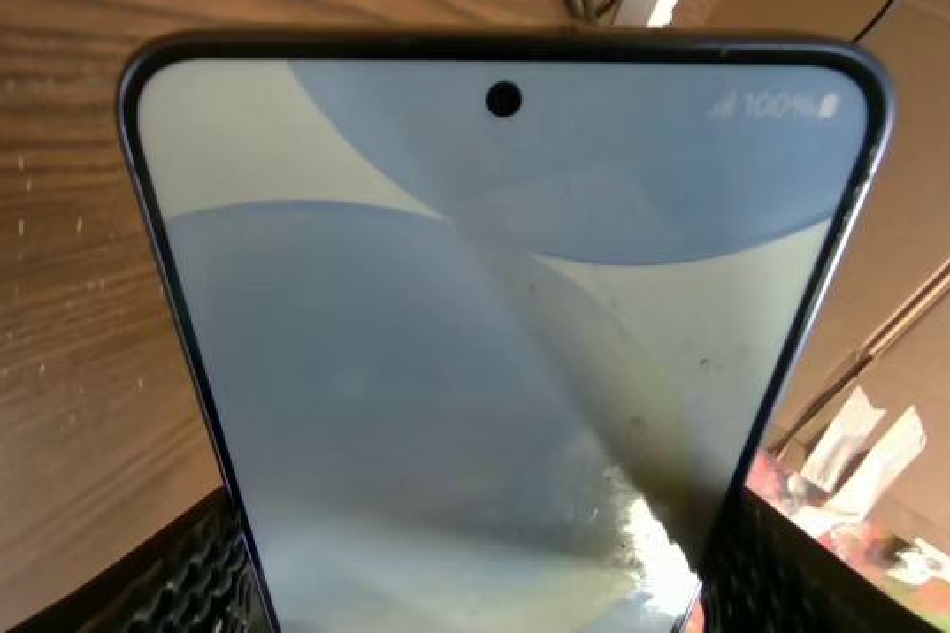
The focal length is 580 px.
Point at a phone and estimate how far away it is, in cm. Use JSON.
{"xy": [501, 227], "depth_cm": 6.2}
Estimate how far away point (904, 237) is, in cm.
75.5
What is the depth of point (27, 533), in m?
0.181
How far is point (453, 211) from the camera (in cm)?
6.1
